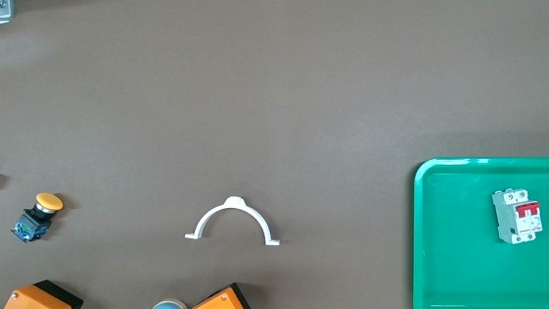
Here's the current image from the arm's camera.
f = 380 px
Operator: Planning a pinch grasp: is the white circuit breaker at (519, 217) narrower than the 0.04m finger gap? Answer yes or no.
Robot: No
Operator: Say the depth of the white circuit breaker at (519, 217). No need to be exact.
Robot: Its depth is about 54cm.
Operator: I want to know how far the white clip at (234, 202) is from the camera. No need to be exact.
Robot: The white clip at (234, 202) sits about 61cm away.
